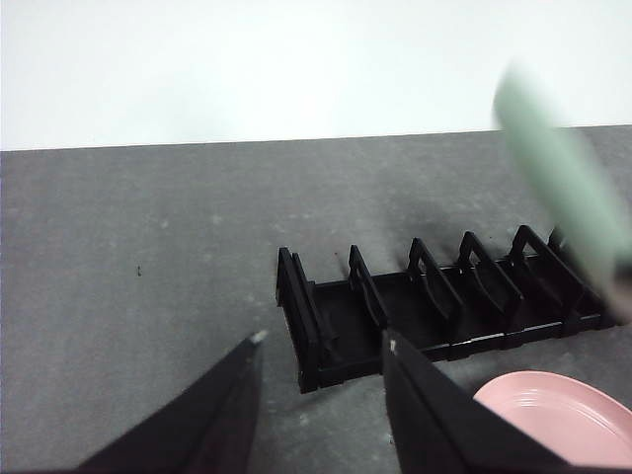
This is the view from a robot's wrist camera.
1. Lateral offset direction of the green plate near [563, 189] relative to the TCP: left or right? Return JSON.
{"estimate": "right"}
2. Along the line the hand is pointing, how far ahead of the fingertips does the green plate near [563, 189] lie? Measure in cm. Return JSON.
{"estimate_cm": 17.1}
